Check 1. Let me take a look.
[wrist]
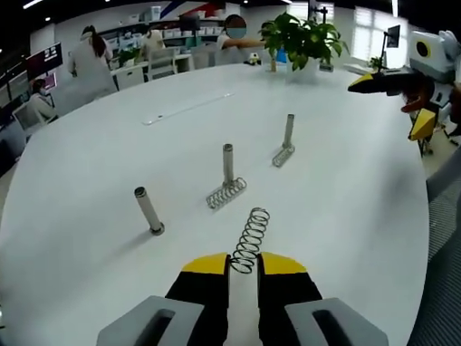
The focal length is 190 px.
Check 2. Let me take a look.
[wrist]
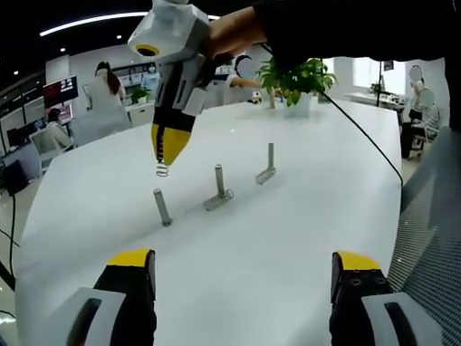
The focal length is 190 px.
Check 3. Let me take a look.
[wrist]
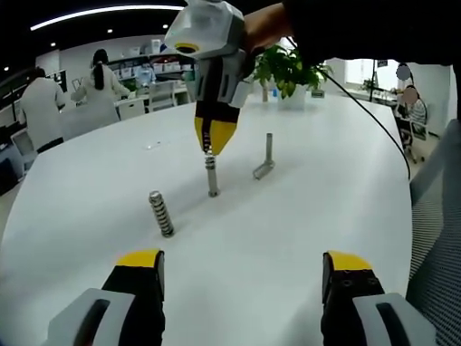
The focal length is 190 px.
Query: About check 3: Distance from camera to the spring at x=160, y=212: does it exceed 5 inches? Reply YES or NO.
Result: YES.
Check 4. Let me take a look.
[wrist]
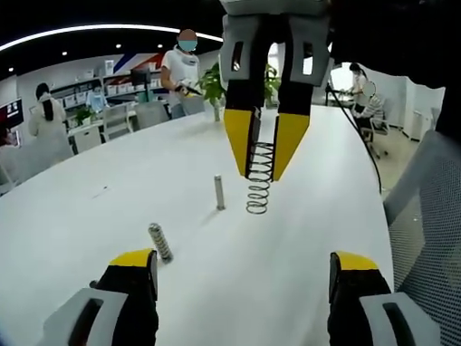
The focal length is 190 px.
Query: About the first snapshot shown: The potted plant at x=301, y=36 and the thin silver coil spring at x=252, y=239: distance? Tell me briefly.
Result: Around 30.9 inches, point to point.
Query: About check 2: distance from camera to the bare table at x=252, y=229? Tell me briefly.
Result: Somewhere near 10.0 inches.
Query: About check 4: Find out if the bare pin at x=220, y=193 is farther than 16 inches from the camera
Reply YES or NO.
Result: NO.
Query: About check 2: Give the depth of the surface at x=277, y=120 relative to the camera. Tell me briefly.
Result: 32.7 inches.
